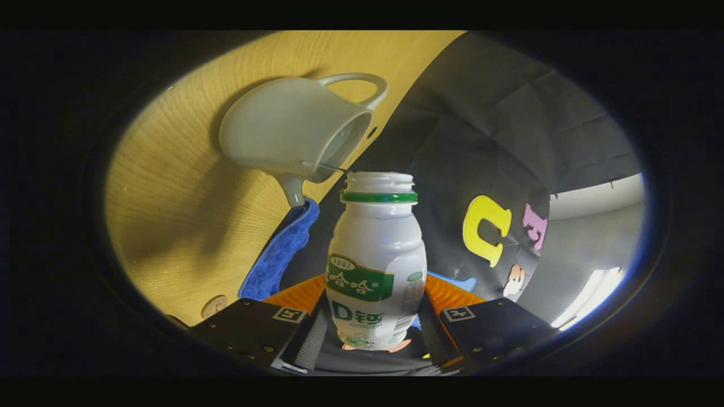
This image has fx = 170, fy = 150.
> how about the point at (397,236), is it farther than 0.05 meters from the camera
Yes.
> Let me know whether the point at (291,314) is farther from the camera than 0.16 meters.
No.
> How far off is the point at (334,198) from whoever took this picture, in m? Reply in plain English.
From the lens, the point at (334,198) is about 0.526 meters away.
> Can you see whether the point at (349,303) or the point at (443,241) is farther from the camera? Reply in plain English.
Of the point at (349,303) and the point at (443,241), the more distant from the viewpoint is the point at (443,241).
